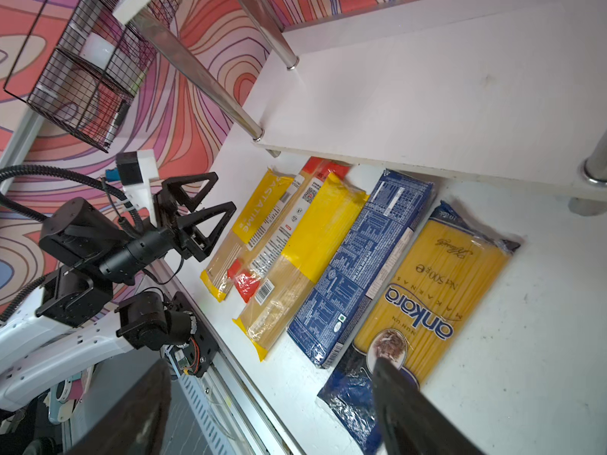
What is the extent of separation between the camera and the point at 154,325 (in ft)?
1.394

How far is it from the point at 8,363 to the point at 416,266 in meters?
0.585

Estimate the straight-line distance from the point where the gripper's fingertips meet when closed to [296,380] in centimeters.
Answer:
33.3

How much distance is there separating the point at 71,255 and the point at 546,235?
1.805 feet

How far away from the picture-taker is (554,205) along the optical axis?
1.028 feet

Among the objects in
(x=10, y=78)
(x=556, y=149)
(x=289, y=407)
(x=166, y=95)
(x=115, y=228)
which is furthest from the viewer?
(x=166, y=95)

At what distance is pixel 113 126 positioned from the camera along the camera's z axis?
1.492ft

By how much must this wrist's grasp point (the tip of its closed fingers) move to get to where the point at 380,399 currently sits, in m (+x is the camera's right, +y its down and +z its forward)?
(0.041, 0.005, -0.001)

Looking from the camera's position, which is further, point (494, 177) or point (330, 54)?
point (330, 54)

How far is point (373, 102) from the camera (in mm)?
396

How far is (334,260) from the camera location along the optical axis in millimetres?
377

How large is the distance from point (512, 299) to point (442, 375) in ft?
0.344

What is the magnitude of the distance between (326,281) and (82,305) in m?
0.345

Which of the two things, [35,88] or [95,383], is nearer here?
[35,88]

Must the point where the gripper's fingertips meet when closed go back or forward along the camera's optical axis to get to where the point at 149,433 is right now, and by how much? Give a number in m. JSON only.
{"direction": "back", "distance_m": 0.022}

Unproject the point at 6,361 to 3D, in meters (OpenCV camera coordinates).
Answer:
(-0.431, 0.183, 0.310)

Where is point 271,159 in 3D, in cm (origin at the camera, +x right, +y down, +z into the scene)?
(-7.7, -14.6, 57.8)

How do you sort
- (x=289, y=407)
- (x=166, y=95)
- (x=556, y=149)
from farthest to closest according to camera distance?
(x=166, y=95) > (x=289, y=407) > (x=556, y=149)

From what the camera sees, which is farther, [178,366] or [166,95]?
[166,95]

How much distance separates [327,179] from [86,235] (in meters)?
0.357

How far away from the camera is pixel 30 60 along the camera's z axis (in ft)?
1.390

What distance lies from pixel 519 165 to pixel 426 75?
164 millimetres

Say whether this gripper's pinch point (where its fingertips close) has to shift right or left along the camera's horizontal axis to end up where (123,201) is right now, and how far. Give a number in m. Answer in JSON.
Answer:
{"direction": "left", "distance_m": 0.220}

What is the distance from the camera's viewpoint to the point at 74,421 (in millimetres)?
649

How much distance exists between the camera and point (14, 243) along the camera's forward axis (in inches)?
19.23

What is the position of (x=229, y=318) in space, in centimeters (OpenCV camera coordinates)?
(-14.9, 16.9, 48.9)

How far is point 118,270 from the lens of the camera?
1.075 ft
